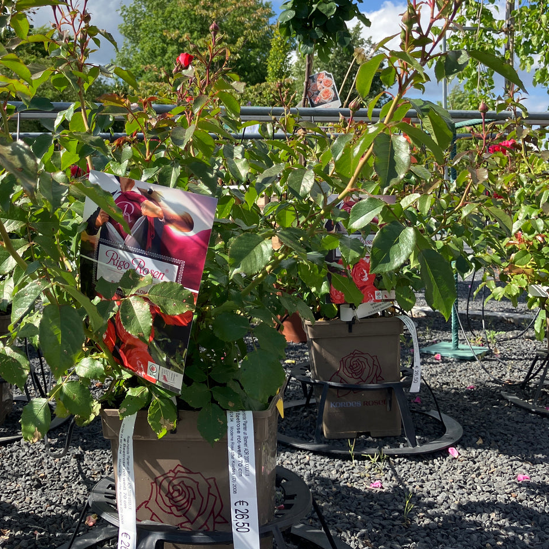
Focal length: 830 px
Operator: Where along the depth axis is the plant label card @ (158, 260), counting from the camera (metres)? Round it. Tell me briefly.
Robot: 0.9 m, roughly.
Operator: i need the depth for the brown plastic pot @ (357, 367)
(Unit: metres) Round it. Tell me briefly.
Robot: I'd say 1.6 m.
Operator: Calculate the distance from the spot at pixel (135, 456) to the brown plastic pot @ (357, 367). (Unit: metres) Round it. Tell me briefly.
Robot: Around 0.7 m, point to point.
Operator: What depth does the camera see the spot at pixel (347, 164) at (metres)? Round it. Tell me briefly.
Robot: I'd estimate 0.9 m.
